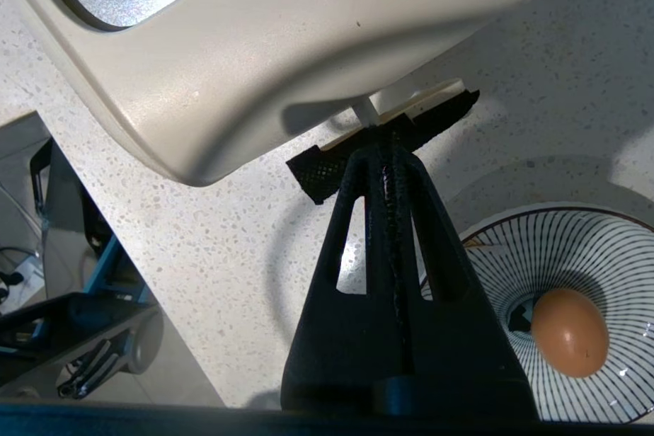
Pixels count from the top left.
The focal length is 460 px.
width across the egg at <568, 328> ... 42 millimeters
